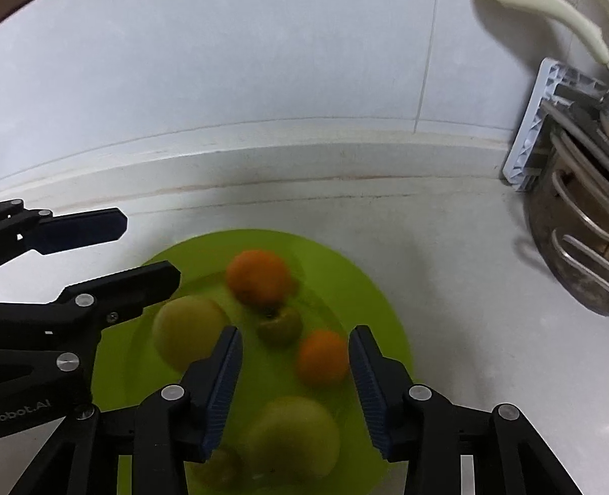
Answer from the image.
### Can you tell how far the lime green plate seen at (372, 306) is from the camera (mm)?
Roughly 202 millimetres from the viewpoint.

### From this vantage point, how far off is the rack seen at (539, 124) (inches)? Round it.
9 inches, roughly.

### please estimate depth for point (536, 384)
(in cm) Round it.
Estimated at 17 centimetres.

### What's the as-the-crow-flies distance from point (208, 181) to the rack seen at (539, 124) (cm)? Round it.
~36 centimetres

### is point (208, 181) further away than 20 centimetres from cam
yes

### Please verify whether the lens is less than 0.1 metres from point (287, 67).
no

